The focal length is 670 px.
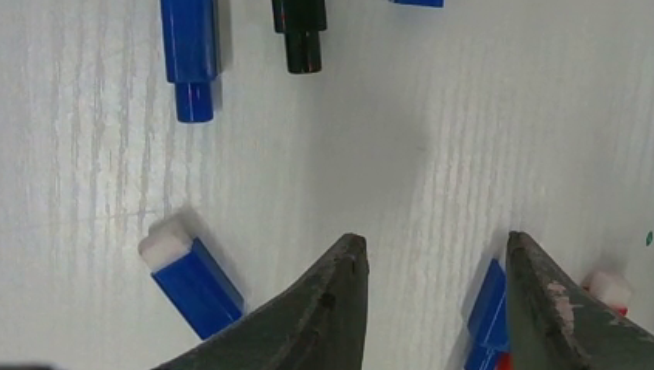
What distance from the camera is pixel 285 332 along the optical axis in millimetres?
93

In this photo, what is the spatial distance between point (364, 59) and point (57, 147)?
81 millimetres

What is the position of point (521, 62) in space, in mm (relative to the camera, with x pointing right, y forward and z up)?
(55, 181, 34)

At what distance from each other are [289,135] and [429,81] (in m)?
0.041

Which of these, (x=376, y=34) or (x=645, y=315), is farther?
(x=645, y=315)

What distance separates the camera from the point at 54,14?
17.4 centimetres

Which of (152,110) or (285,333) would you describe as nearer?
(285,333)

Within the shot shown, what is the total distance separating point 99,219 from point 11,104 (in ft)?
0.116

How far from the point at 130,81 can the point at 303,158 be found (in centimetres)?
4.8

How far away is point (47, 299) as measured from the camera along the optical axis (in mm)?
195

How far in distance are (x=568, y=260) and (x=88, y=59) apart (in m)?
0.145

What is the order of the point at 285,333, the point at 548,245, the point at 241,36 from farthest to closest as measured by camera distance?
the point at 548,245 > the point at 241,36 > the point at 285,333

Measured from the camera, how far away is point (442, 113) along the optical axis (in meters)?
0.184

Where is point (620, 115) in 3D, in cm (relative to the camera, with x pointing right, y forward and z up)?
(8.7, 18.6, 2.1)

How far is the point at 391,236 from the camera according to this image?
0.194 m

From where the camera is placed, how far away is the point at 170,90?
17.9 centimetres

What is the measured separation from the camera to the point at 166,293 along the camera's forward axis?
7.29 inches

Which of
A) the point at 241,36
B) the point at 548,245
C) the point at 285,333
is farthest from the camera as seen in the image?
the point at 548,245

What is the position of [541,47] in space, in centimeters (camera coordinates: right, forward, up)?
(6.0, 18.0, 3.9)

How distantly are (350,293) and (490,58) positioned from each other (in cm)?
9.3

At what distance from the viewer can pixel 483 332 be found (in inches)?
7.63

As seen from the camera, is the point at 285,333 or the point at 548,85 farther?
the point at 548,85

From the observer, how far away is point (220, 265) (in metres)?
0.195
